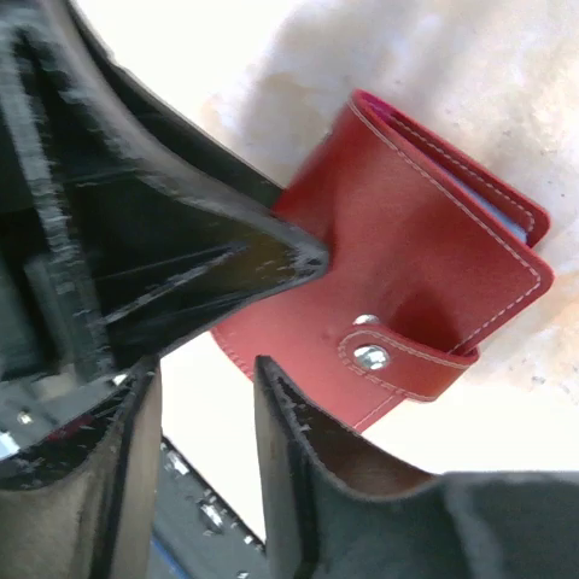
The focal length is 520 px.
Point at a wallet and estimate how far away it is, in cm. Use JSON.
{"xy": [430, 229], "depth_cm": 15.1}
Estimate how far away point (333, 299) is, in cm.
17.7
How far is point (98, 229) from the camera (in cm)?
12.6
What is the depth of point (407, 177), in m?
0.151
